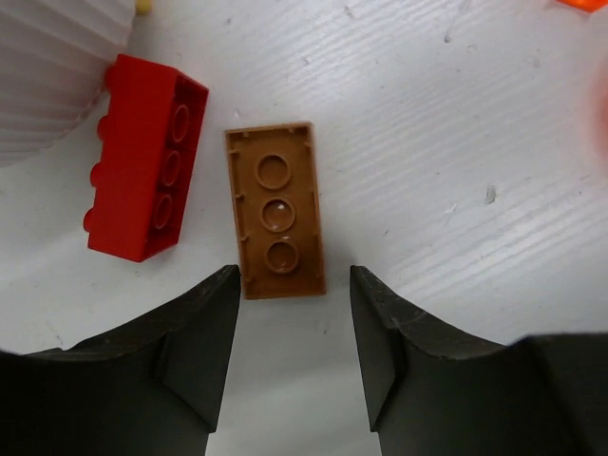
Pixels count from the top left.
(1) Please determine how far apart the point at (216,242) and the brown lego at (275,209) are.
Solution: Just about 2.9 centimetres.
(2) Of the dish wall at (47,66) and the brown lego at (275,209), is the latter farther from the camera?
Solution: Yes.
(3) Compute the norm of the vector from the dish wall at (47,66) to the red lego at (147,158).
Solution: approx 3.4 centimetres
(4) Depth-wise, the red lego at (147,158) or the point at (421,133): which comes first?
Solution: The red lego at (147,158) is closest.
(5) Depth of the point at (216,242) from the viewer?
Solution: It's roughly 15.2 centimetres from the lens.
(6) How far would I have to move to get from the point at (559,86) to the point at (204,287) in a straight line?
Solution: Best guess: 14.5 centimetres.
(7) What's the depth of the point at (163,95) in this frame?
Solution: Close to 11.4 centimetres.
